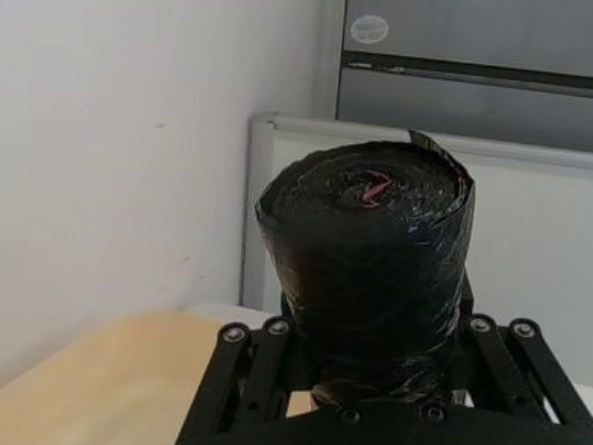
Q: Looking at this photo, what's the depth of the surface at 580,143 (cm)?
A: 108.8 cm
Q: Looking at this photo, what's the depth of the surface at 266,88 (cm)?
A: 90.8 cm
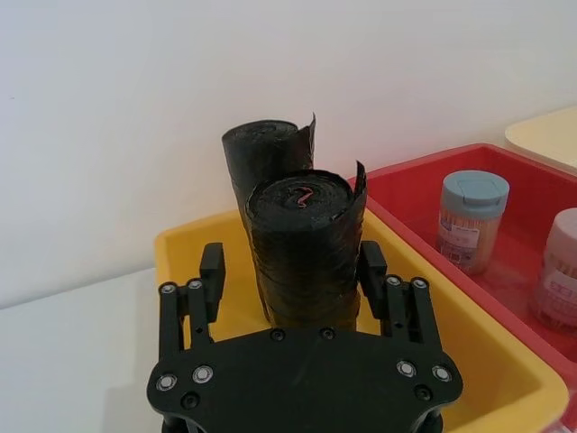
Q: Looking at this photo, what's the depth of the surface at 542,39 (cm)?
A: 42.4 cm
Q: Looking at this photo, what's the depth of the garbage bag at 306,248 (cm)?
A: 13.1 cm
